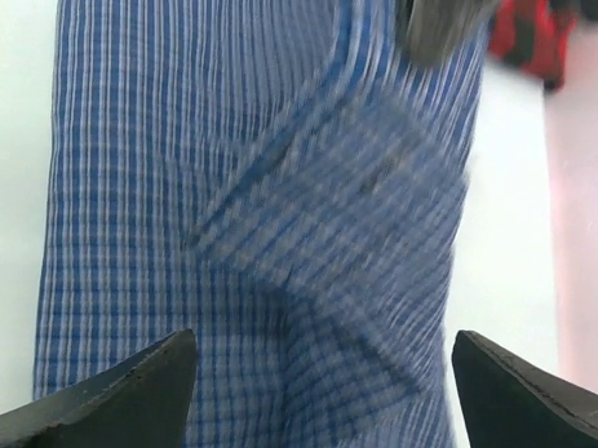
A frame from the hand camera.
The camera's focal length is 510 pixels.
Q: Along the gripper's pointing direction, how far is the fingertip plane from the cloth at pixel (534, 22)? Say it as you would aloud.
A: thirty-eight centimetres
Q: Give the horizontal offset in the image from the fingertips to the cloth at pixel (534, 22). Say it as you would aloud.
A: nineteen centimetres right
